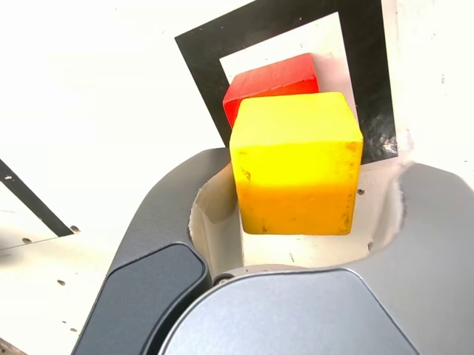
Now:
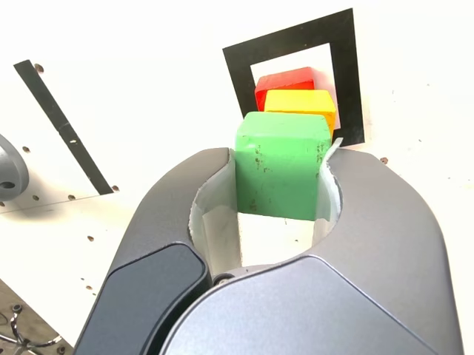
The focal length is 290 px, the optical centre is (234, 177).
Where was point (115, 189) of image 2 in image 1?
[74, 230]
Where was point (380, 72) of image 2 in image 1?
[422, 52]
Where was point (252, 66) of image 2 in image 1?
[222, 60]
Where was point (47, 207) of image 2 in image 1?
[2, 252]
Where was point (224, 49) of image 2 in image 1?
[176, 38]
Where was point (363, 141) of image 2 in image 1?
[395, 155]
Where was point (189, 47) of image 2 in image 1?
[127, 40]
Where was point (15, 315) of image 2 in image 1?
hidden
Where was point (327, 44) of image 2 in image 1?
[335, 14]
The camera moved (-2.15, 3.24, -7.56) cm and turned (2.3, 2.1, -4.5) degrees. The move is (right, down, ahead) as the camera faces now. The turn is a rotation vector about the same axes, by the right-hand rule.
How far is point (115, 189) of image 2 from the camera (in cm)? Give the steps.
Match in image 1: (74, 230)
Lens distortion: small
Corrected for the turn = (74, 230) rotated by (-2.3, -2.1, 4.5) degrees = (54, 230)
Disparity in x = 54 - 115 = -61 px
Pixels from centre = 54 - 234 = -180 px
Depth = (focal length × move right - pixels from centre × move ahead) / disparity = (290 × (-2.15) - (-180) × (-7.56)) / (-61) = (-623.5 - 1360.8) / (-61) = -1984.3 / (-61) = 32.5 cm
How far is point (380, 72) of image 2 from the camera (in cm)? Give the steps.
Match in image 1: (422, 52)
Lens distortion: small
Corrected for the turn = (422, 52) rotated by (-2.3, -2.1, 4.5) degrees = (413, 82)
Disparity in x = 413 - 380 = 33 px
Pixels from centre = 413 - 234 = 179 px
Depth = (focal length × move right - pixels from centre × move ahead) / disparity = (290 × (-2.15) - 179 × (-7.56)) / 33 = (-623.5 - (-1353.24)) / 33 = 729.74 / 33 = 22.1 cm
